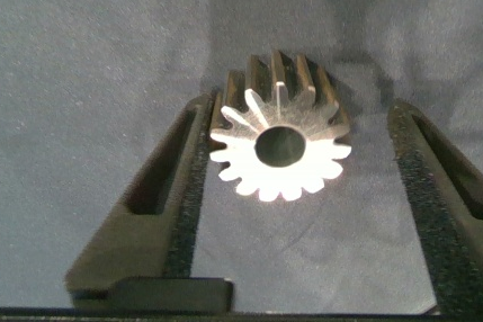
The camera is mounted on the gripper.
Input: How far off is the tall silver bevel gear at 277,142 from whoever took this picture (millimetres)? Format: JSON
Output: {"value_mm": 114}
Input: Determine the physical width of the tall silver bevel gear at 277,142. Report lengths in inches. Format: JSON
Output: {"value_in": 1.7}
